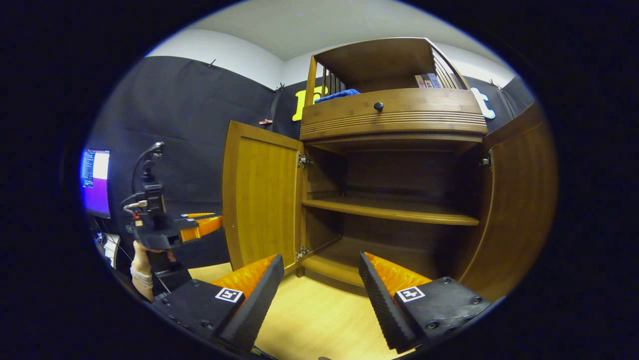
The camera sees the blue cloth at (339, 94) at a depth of 493 mm.
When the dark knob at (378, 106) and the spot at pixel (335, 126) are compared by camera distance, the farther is the spot at pixel (335, 126).
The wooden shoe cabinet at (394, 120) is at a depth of 349 mm.
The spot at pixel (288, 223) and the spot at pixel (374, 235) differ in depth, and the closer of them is the spot at pixel (288, 223).
